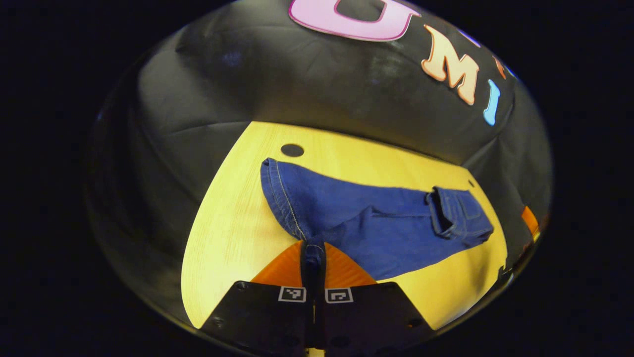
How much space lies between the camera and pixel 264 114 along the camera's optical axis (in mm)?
390

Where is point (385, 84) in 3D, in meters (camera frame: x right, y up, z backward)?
(0.172, 0.280, -0.302)

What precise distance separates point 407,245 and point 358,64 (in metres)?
0.435

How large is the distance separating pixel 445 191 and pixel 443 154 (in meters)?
0.379

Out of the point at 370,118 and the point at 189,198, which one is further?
the point at 189,198

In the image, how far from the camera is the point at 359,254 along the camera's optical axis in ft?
0.643

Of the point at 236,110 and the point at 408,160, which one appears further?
the point at 408,160

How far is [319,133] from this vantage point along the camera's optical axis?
17.66 inches

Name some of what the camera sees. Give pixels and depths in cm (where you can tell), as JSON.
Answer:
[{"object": "waist", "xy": [458, 218]}, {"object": "yellow wooden table", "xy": [233, 233], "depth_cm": 19.3}]

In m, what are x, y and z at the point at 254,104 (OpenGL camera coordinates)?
(-0.167, 0.233, -0.354)

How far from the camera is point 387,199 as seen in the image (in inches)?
11.36

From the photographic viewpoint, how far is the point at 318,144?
1.330ft

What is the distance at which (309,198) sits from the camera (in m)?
0.243

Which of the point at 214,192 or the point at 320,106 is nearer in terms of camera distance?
the point at 214,192

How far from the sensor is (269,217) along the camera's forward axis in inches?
8.93

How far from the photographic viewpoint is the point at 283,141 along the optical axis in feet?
1.266

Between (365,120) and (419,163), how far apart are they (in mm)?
259

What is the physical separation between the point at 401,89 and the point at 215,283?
0.582m
